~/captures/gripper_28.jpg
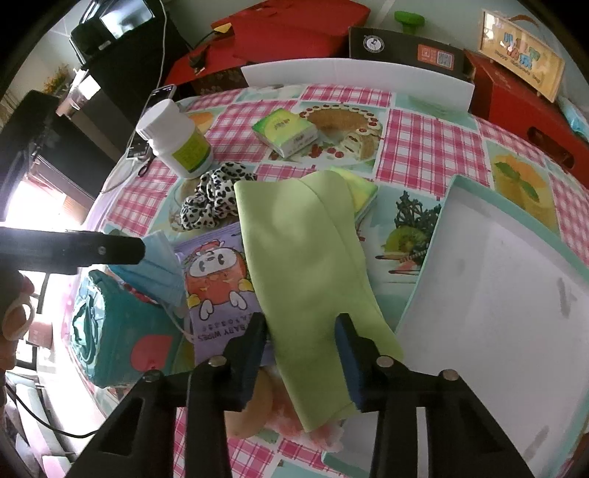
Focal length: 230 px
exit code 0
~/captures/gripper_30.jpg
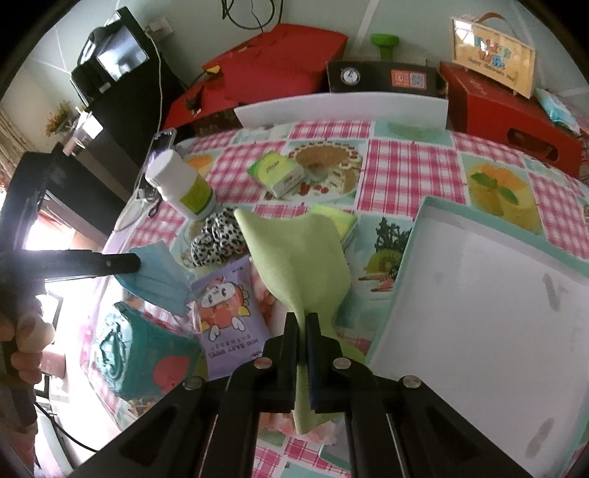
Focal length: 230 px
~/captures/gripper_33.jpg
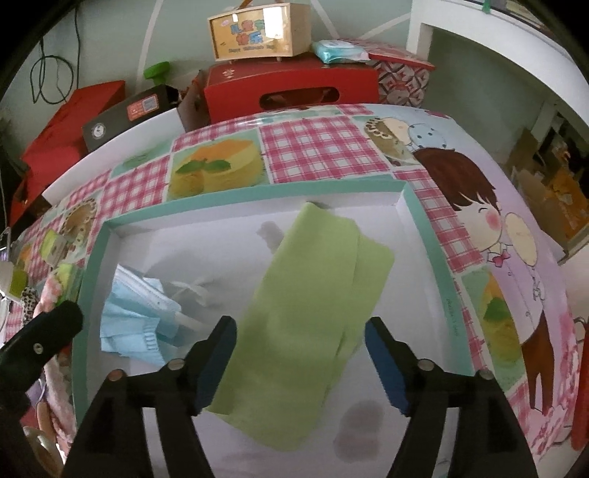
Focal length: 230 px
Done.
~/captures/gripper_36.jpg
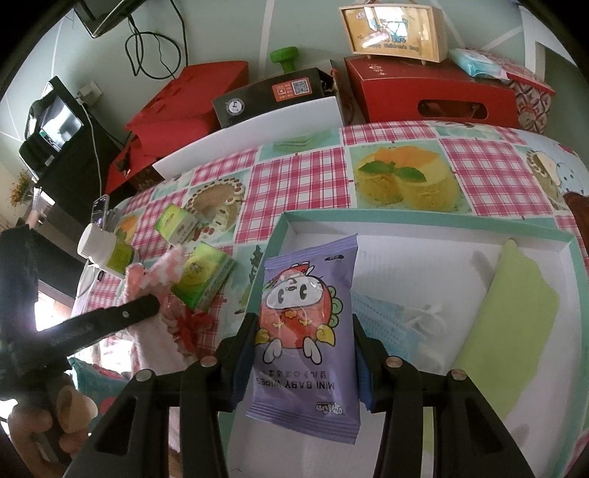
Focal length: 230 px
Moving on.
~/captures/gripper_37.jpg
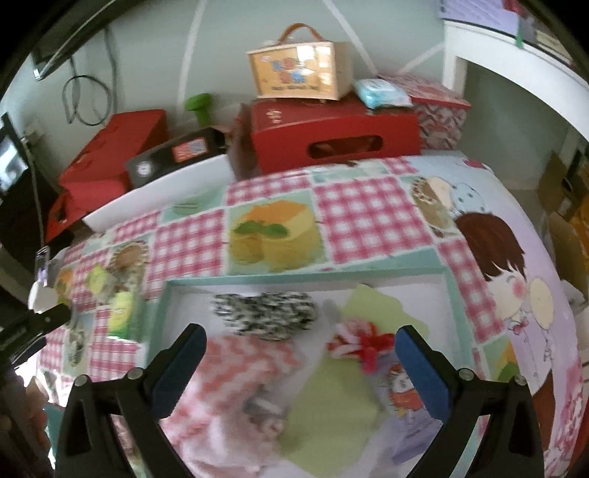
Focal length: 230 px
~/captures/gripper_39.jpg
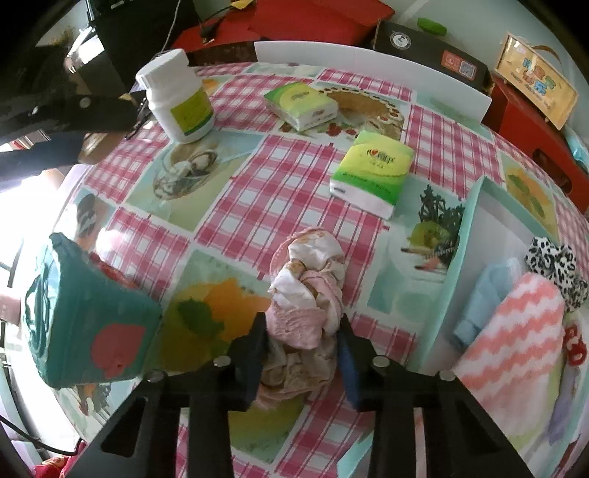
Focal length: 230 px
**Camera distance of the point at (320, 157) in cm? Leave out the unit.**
17.5

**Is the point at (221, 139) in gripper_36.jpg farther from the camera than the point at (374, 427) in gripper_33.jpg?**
Yes.

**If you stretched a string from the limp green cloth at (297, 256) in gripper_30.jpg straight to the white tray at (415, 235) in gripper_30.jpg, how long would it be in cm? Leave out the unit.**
11.0

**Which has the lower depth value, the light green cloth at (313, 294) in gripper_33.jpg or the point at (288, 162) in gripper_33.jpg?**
light green cloth at (313, 294) in gripper_33.jpg

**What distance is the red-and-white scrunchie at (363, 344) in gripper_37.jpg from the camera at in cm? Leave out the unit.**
15.9

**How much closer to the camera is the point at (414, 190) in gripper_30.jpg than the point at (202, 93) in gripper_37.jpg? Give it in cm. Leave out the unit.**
23.2

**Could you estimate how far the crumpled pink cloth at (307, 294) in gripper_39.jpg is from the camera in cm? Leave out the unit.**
10.4

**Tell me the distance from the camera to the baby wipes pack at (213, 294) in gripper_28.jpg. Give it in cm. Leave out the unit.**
12.7

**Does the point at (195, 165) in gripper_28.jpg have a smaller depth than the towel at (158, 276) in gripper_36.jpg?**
No.

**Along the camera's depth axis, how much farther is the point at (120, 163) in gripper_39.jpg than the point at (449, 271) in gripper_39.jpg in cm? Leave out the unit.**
8.2

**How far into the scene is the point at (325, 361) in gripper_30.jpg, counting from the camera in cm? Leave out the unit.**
8.1

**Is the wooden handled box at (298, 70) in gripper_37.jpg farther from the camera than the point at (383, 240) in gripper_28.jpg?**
Yes.

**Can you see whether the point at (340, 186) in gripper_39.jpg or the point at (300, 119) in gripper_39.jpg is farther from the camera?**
point at (300, 119) in gripper_39.jpg

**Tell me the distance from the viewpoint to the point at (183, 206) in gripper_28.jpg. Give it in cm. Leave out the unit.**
20.1

